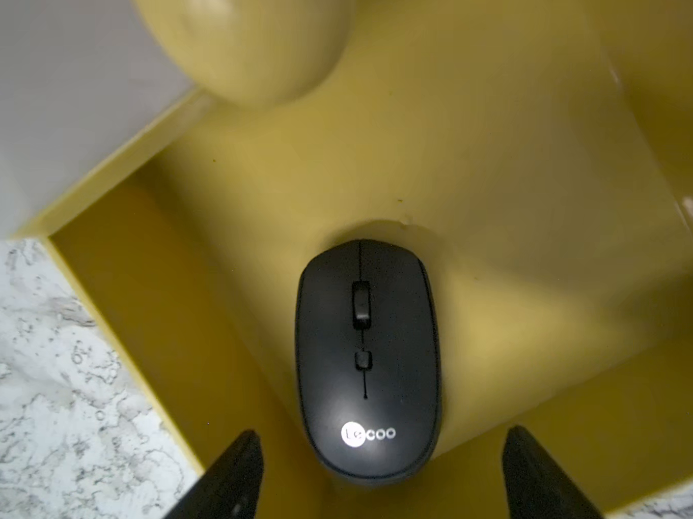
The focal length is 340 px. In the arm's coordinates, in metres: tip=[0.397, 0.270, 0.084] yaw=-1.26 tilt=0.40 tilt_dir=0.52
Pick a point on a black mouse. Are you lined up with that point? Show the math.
Black mouse: at (366, 339)
Spot straight below the gripper: (387, 397)
Error right in the image ≈ -0.008 m
Error up in the image ≈ 0.020 m
Image right, in the arm's axes = (cos(yaw), sin(yaw)) = (cos(-1.26), sin(-1.26)) = (0.306, -0.952)
Image up, in the arm's axes = (-sin(yaw), cos(yaw)) = (0.952, 0.306)
Move = error right × image right + error up × image up = -0.008 × (0.306, -0.952) + 0.020 × (0.952, 0.306) = (0.017, 0.014) m
New position = tip + move = (0.397, 0.270) + (0.017, 0.014) = (0.414, 0.284) m
Distance to move = √(0.017² + 0.014²) = 0.022 m
Lined up (within 0.02 m)? 0.022 ≥ 0.02, so no
